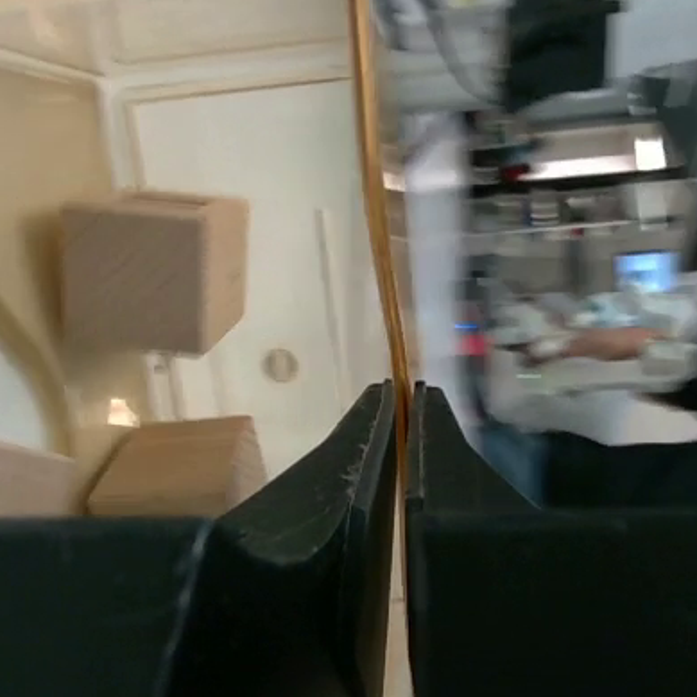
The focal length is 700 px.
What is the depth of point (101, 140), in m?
0.171
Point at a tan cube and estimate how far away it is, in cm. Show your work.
Location: (153, 260)
Edge pixels: (64, 268), (245, 276)
Size in the image = √((245 - 64)² + (276 - 268)²) = 181 px
Actual size ≈ 3.9 cm
Distance = focal length × actual size / size in the image = 700 × 3.9 / 181 = 15.1 cm
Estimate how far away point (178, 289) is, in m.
0.154
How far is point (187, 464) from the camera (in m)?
0.163
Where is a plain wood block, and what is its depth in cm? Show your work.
Location: (181, 466)
Edge pixels: (101, 477), (262, 462)
Size in the image = √((262 - 101)² + (477 - 462)²) = 162 px
Actual size ≈ 3.7 cm
Distance = focal length × actual size / size in the image = 700 × 3.7 / 162 = 16.0 cm
